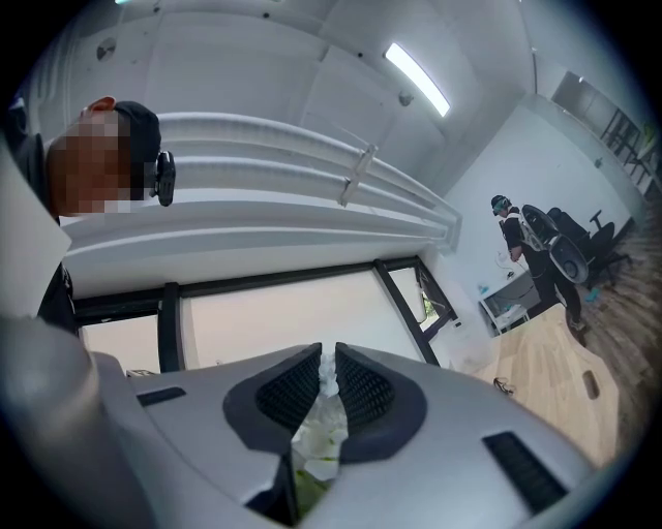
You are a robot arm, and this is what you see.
The spot at column 334, row 191 lies at roughly 0.9 metres from the camera.
From where the picture was taken, the spot at column 442, row 192 is about 2.3 metres away.
As far as I can tell, the spot at column 469, row 210 is 2.0 metres from the camera.
The spot at column 417, row 307 sits 1.7 metres from the camera.
